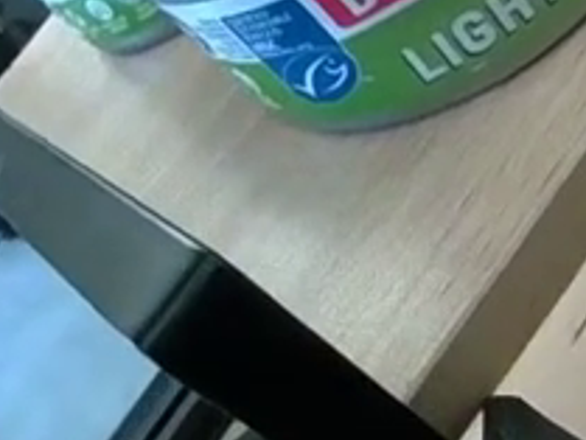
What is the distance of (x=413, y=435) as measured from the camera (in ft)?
0.29

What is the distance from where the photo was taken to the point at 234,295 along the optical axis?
0.245 feet

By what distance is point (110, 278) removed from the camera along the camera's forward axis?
0.272 ft

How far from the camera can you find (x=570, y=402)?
0.806 ft

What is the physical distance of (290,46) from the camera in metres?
0.12

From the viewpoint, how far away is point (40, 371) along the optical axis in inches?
87.92

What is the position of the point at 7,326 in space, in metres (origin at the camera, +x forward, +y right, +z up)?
(2.510, -0.786, -0.297)

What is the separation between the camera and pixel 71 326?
7.394 feet

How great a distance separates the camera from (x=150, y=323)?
0.244 feet

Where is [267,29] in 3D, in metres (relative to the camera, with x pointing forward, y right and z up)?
(0.120, -0.003, 0.024)

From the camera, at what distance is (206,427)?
0.33 meters
